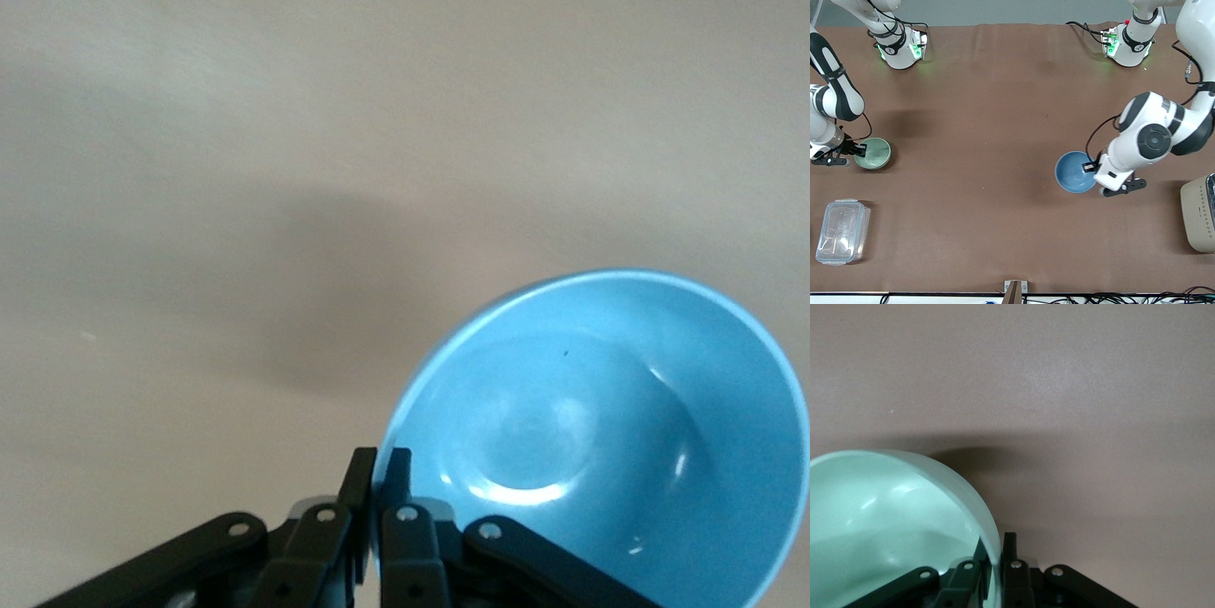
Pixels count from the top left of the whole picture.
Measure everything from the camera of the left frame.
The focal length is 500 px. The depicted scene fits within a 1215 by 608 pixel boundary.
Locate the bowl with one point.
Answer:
[613,432]

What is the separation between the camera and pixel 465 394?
189 mm

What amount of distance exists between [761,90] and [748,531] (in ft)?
0.84

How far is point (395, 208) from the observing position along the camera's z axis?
312mm

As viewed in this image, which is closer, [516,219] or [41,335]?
[516,219]

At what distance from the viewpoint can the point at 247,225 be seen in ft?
1.03

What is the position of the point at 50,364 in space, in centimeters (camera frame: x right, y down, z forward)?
(-24.2, 4.1, 34.1)

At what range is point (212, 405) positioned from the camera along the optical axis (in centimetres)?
35.1

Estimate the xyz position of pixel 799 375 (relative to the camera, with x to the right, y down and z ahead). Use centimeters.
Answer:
(27.3, 5.0, 33.9)

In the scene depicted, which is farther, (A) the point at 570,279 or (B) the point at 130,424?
(B) the point at 130,424

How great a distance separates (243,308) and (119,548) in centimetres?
22.8

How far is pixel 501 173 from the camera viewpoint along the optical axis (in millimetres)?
306

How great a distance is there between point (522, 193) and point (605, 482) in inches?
7.02

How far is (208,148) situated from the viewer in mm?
301

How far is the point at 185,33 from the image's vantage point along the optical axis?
0.931 feet

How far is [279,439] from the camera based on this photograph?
35.8cm

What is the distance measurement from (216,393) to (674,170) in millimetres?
334

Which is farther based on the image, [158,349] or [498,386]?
[158,349]
